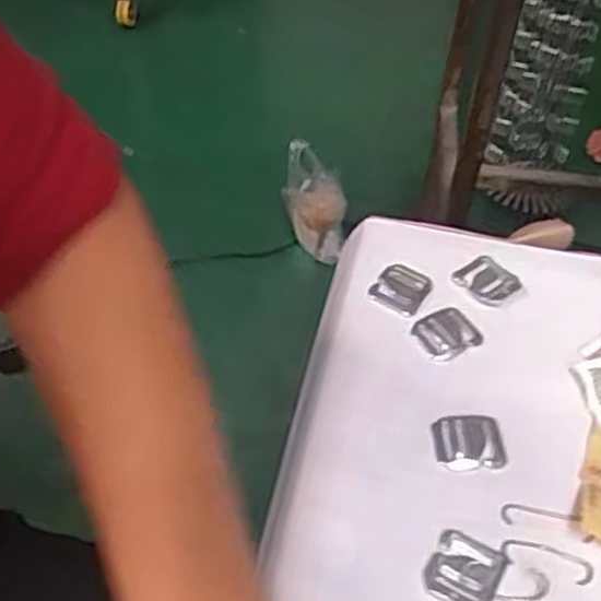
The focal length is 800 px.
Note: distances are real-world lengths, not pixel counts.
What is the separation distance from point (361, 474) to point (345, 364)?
0.07 m

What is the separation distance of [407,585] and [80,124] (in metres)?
0.24

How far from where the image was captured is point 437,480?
38.9 centimetres

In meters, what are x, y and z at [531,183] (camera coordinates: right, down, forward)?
(0.387, -0.197, 1.340)

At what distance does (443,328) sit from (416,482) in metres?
0.10

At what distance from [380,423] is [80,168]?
0.648ft

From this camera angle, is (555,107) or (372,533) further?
(555,107)

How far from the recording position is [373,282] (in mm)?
471

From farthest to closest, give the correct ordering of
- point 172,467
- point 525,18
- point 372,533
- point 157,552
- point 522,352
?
point 525,18 → point 522,352 → point 372,533 → point 172,467 → point 157,552

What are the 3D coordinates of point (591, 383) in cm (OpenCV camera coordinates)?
(15.6, 4.4, 43.0)

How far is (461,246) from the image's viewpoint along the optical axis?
19.51 inches

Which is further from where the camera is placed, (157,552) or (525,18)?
(525,18)

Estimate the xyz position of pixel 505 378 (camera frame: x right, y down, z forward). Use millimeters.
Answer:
(110, 42, 431)

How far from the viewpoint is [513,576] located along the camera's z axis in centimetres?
35.8

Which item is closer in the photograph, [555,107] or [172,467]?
[172,467]

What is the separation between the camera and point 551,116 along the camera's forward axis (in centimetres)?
160.2

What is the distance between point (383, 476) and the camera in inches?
15.32

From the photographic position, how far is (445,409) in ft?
1.37

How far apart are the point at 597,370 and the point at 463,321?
0.246ft

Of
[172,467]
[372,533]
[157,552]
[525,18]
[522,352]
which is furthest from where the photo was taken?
[525,18]

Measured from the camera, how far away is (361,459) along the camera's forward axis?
39.6 centimetres

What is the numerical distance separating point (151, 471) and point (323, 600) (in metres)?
0.11

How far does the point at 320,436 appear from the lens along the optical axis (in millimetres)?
405
